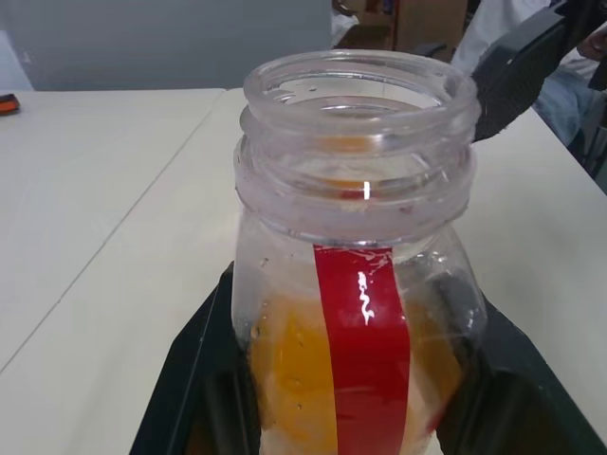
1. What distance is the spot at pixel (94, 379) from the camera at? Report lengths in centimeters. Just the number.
18.1
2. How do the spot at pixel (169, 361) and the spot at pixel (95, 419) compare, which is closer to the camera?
spot at pixel (169, 361)
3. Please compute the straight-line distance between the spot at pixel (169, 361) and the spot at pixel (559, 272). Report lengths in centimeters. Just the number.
24.0
